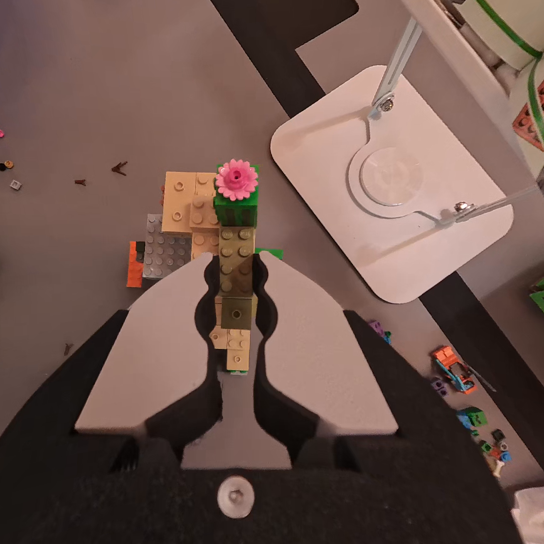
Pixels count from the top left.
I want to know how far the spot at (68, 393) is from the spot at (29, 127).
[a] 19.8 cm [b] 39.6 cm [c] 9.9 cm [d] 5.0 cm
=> b
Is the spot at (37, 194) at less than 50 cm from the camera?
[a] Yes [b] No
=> a
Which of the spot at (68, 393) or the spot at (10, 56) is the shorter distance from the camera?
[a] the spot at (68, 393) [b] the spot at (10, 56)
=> a
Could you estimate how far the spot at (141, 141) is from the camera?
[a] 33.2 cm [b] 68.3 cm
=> a
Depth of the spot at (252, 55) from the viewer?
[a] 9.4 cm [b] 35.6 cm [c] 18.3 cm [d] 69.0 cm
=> b
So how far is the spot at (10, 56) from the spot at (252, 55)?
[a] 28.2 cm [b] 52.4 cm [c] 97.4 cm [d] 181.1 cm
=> a
